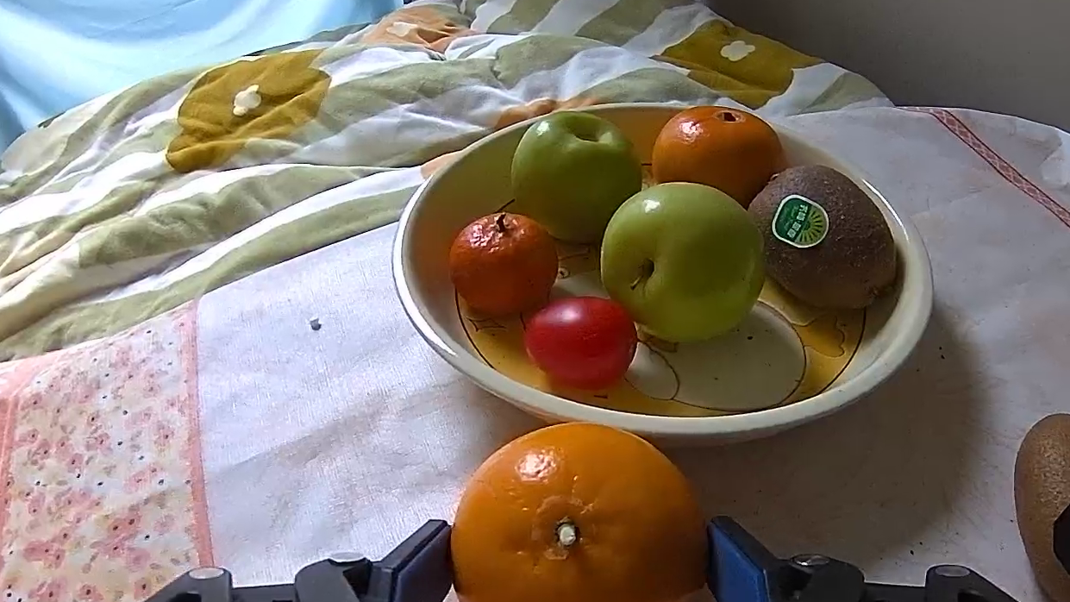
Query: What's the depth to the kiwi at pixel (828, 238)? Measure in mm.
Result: 208 mm
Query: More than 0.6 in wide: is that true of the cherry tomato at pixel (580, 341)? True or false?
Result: True
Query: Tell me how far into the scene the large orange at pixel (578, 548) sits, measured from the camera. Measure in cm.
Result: 12.3 cm
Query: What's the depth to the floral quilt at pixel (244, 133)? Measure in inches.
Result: 28.2 in
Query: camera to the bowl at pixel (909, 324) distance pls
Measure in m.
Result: 0.188 m
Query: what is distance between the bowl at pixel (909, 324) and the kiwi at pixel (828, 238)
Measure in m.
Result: 0.042 m
